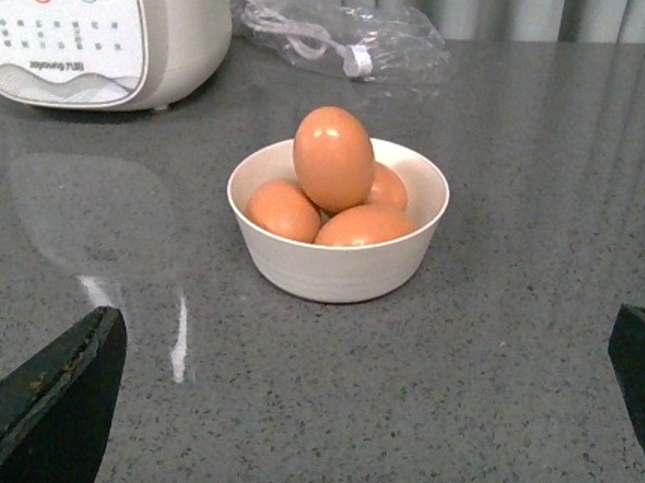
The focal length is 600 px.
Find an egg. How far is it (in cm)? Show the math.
Location: (331, 143)
Opposite edges: (333, 107), (333, 212)
Size in pixels = 212 - 107 = 105 px
Real size ~ 5.5 cm
Depth = focal length * real size / size in pixels = 600 * 5.5 / 105 = 31.4 cm
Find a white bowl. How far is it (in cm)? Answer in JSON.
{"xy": [317, 273], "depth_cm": 29.0}
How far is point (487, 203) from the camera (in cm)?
39.5
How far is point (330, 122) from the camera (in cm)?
30.6
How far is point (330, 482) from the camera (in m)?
0.23
